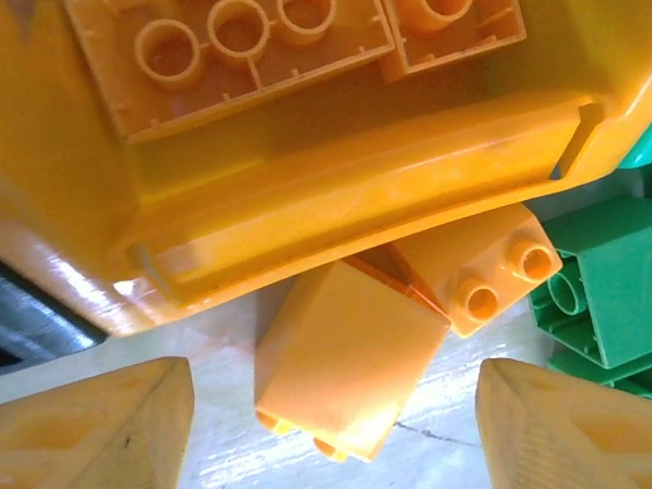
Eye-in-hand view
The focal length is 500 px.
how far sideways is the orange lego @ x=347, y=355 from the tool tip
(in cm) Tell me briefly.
Best guess: 0.3 centimeters to the right.

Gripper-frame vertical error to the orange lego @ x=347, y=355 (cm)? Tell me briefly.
About 1.4 centimeters down.

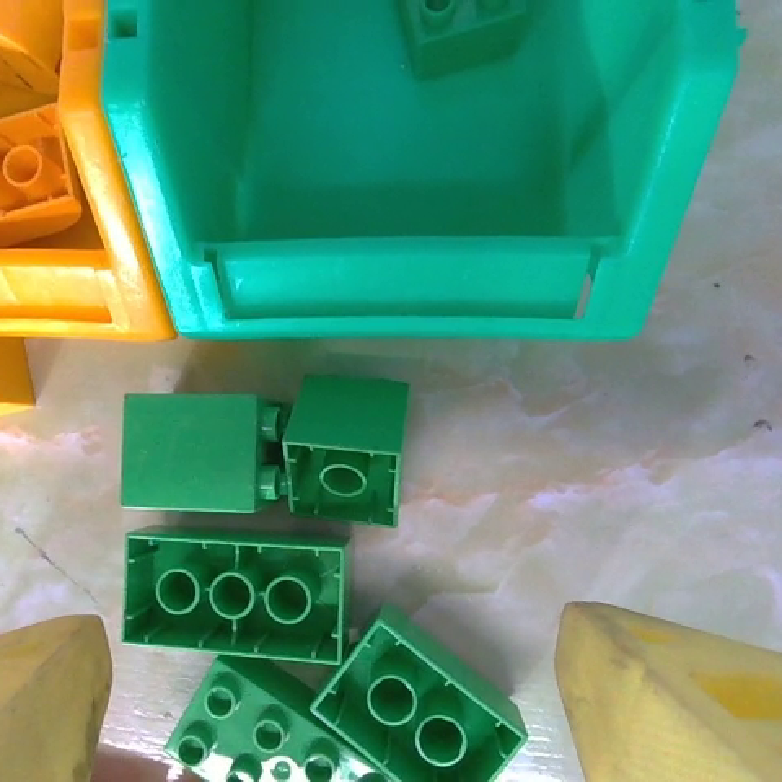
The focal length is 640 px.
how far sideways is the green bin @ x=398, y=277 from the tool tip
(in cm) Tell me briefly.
Best guess: 1.7 centimeters to the right.

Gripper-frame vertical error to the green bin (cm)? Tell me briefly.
About 3.2 centimeters up.

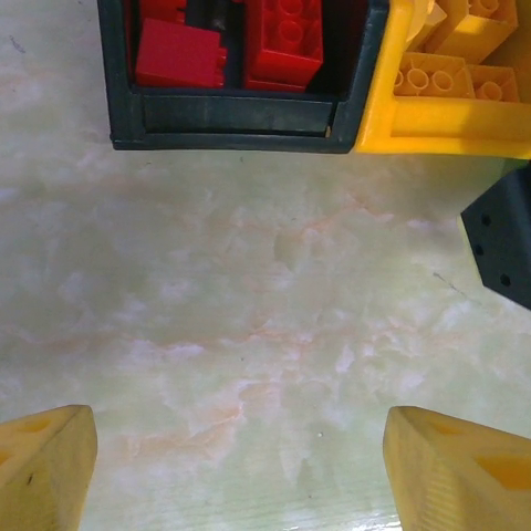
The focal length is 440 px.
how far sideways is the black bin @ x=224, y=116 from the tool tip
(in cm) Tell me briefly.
Best guess: 0.9 centimeters to the left.

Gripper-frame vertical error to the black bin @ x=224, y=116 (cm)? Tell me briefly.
About 3.4 centimeters up.

